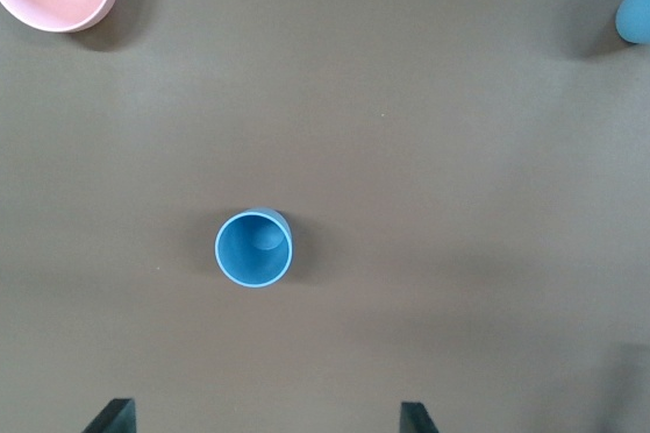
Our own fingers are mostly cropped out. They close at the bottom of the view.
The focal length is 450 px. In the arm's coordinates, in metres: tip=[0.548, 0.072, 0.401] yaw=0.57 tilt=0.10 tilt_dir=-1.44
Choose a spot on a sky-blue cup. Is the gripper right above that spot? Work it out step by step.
Sky-blue cup: at (254, 241)
Where the gripper would land: (303, 229)
Error right in the image ≈ -0.061 m
Error up in the image ≈ -0.013 m
Image right, in the arm's axes = (cos(yaw), sin(yaw)) = (cos(0.57), sin(0.57)) = (0.842, 0.540)
Image up, in the arm's axes = (-sin(yaw), cos(yaw)) = (-0.540, 0.842)
Move = error right × image right + error up × image up = -0.061 × (0.842, 0.540) + (-0.013) × (-0.540, 0.842) = (-0.044, -0.044) m
New position = tip + move = (0.548, 0.072) + (-0.044, -0.044) = (0.504, 0.028) m
Distance to move = √((-0.044)² + (-0.044)²) = 0.062 m
Lined up (within 0.02 m)? 0.062 ≥ 0.02, so no
